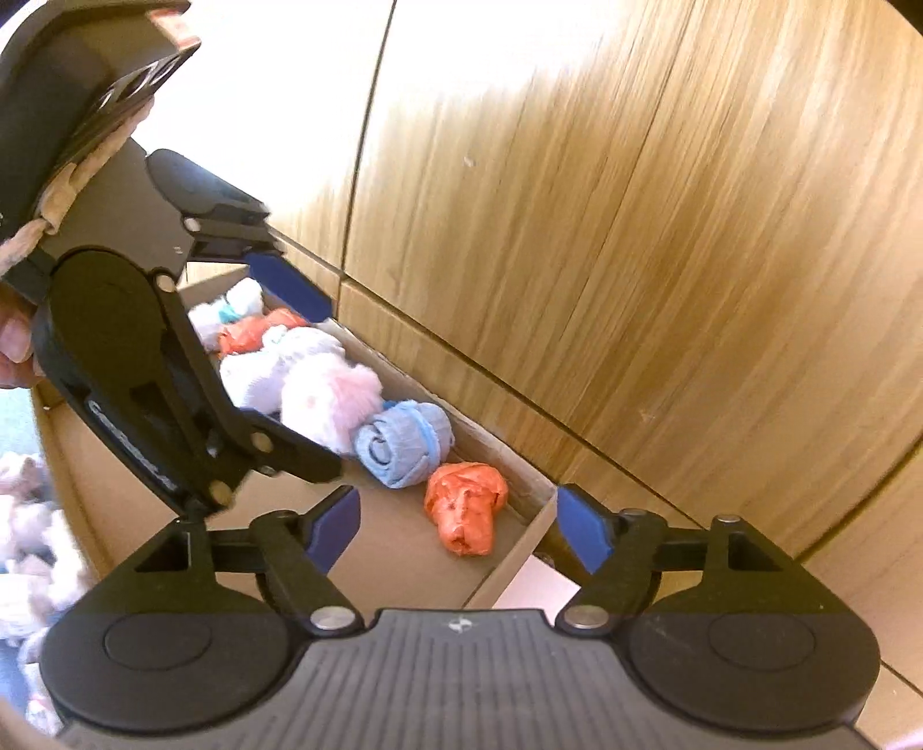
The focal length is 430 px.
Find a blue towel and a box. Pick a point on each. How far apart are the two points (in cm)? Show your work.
Blue towel: at (405, 441), depth ≈ 21.1 cm
Box: at (396, 563), depth ≈ 20.6 cm
Gap across the image ≈ 6.4 cm
Depth gap = 21.1 − 20.6 = 0.5 cm
Total distance = √(gap across the image² + depth gap²) = √(6.4² + 0.5²) = 6.4 cm
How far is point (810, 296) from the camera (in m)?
0.106
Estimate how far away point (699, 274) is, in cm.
13.0
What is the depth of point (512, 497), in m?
0.241
